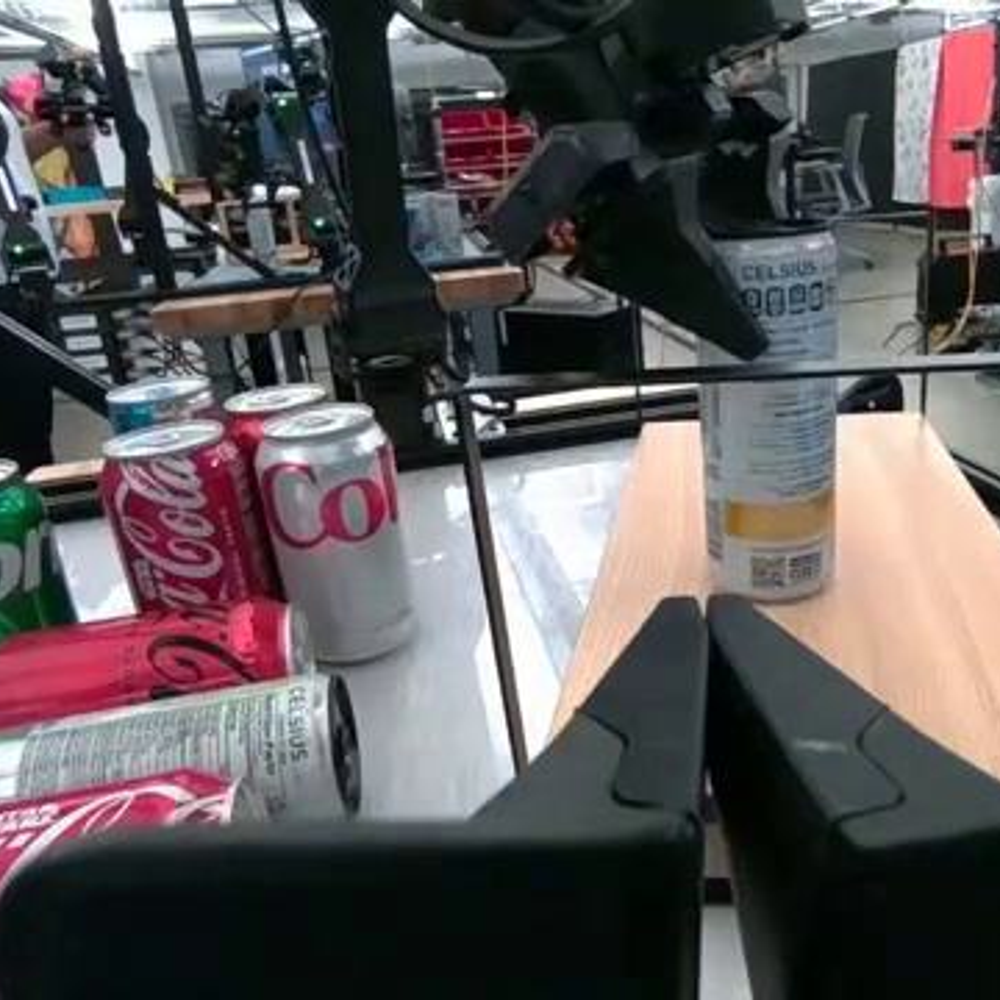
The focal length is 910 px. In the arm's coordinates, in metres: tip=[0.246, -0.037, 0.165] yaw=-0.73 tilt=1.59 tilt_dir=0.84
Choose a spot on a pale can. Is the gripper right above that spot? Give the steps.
Pale can: at (765, 418)
Going straight down, the gripper lands: below the image
Offset right in the image ≈ 0.045 m
Offset up in the image ≈ 0.240 m
Image right, in the arm's axes = (cos(yaw), sin(yaw)) = (cos(-0.73), sin(-0.73)) = (0.745, -0.667)
Image up, in the arm's axes = (-sin(yaw), cos(yaw)) = (0.667, 0.745)
Move = offset right × image right + offset up × image up = 0.045 × (0.745, -0.667) + 0.240 × (0.667, 0.745) = (0.194, 0.149) m
Goal = tip + move = (0.246, -0.037) + (0.194, 0.149) = (0.440, 0.112) m
Length of the move = √(0.194² + 0.149²) = 0.245 m
Lined up (within 0.02 m)? 0.245 ≥ 0.02, so no
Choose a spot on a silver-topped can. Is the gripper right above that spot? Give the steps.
Silver-topped can: at (326, 468)
Going straight down, the gripper lands: below the image
Offset right in the image ≈ -0.151 m
Offset up in the image ≈ 0.313 m
Image right, in the arm's axes = (cos(yaw), sin(yaw)) = (cos(-0.73), sin(-0.73)) = (0.745, -0.667)
Image up, in the arm's axes = (-sin(yaw), cos(yaw)) = (0.667, 0.745)
Move = offset right × image right + offset up × image up = -0.151 × (0.745, -0.667) + 0.313 × (0.667, 0.745) = (0.096, 0.334) m
Goal = tip + move = (0.246, -0.037) + (0.096, 0.334) = (0.342, 0.297) m
Length of the move = √(0.096² + 0.334²) = 0.348 m
Lined up (within 0.02 m)? 0.348 ≥ 0.02, so no
